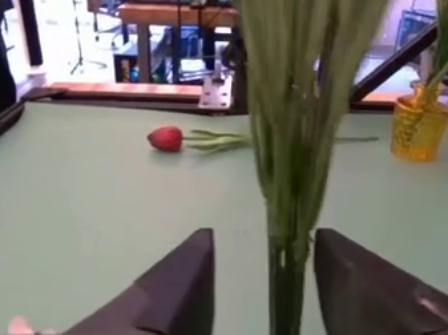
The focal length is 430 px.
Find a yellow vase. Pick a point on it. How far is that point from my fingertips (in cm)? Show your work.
Where the fingertips would meet: at (264, 250), depth: about 11.0 cm
Yellow vase: at (420, 118), depth: about 56.1 cm
Forward = object depth - fingertip depth = 56.1 - 11.0 = 45.1 cm
Right of the fingertips: about 24.6 cm
Down from the fingertips: about -9.3 cm
Straight-line distance = sqrt(forward^2 + right^2 + down^2) = sqrt(45.1^2 + 24.6^2 + (-9.3)^2) = 52.2 cm
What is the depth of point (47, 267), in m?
0.379
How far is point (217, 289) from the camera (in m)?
0.361
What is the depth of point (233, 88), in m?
0.730
